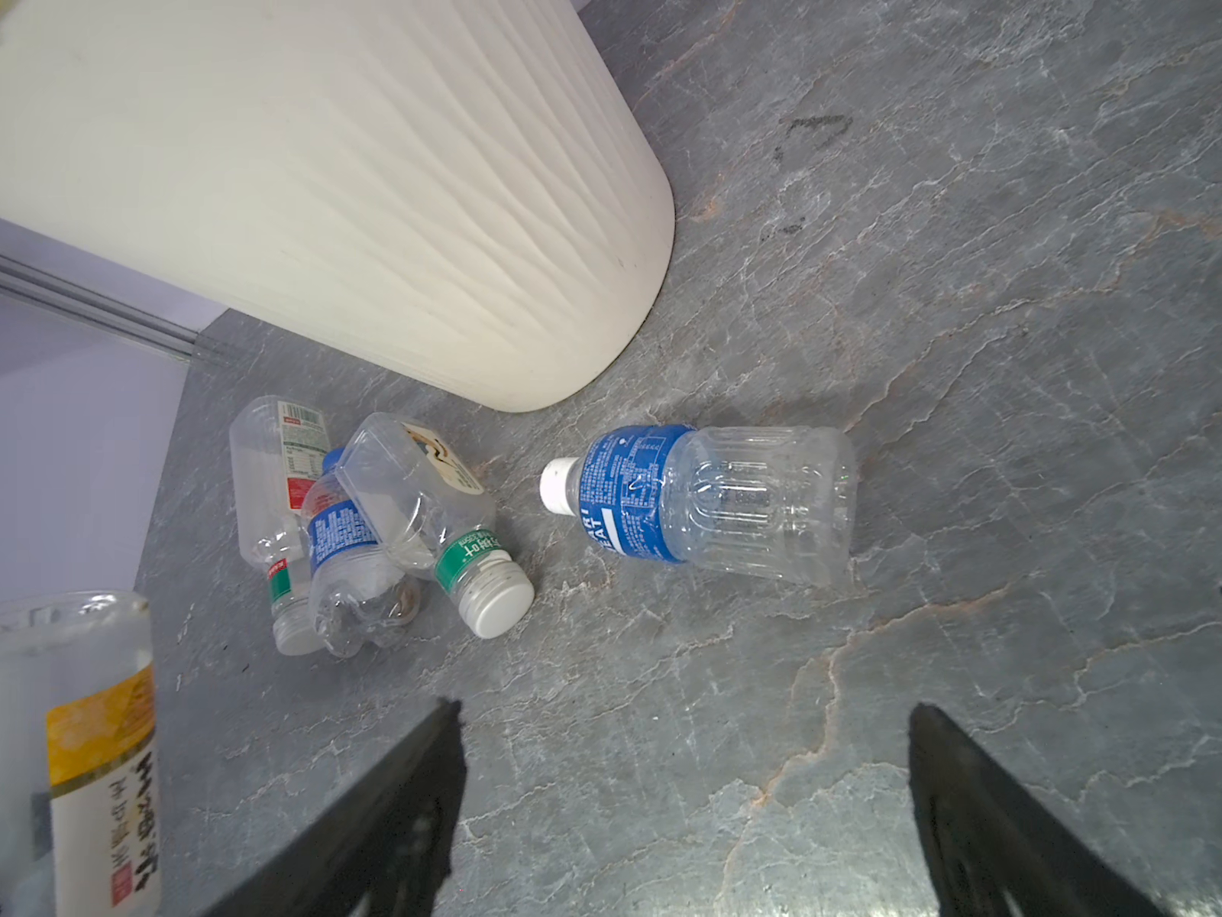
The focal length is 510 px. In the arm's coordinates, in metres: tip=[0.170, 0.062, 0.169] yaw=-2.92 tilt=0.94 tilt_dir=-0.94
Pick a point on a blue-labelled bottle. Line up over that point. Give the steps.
Blue-labelled bottle: at (719, 498)
Where the gripper would land: (855, 686)
Error right in the picture ≈ -0.035 m
Error up in the picture ≈ 0.069 m
Picture right, in the arm's axes = (cos(yaw), sin(yaw)) = (cos(-2.92), sin(-2.92)) = (-0.976, -0.220)
Picture up, in the arm's axes = (-sin(yaw), cos(yaw)) = (0.220, -0.976)
Move = error right × picture right + error up × picture up = -0.035 × (-0.976, -0.220) + 0.069 × (0.220, -0.976) = (0.049, -0.060) m
Goal = tip + move = (0.170, 0.062) + (0.049, -0.060) = (0.219, 0.002) m
Length of the move = √(0.049² + (-0.060)²) = 0.077 m
Lined up already (within 0.02 m)? 0.077 ≥ 0.02, so no
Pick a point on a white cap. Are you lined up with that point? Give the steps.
White cap: at (557, 472)
Where the gripper would land: (855, 686)
Error right in the picture ≈ -0.136 m
Error up in the picture ≈ 0.099 m
Picture right, in the arm's axes = (cos(yaw), sin(yaw)) = (cos(-2.92), sin(-2.92)) = (-0.976, -0.220)
Picture up, in the arm's axes = (-sin(yaw), cos(yaw)) = (0.220, -0.976)
Move = error right × picture right + error up × picture up = -0.136 × (-0.976, -0.220) + 0.099 × (0.220, -0.976) = (0.155, -0.067) m
Goal = tip + move = (0.170, 0.062) + (0.155, -0.067) = (0.325, -0.005) m
Length of the move = √(0.155² + (-0.067)²) = 0.169 m
Lined up (within 0.02 m)? 0.169 ≥ 0.02, so no
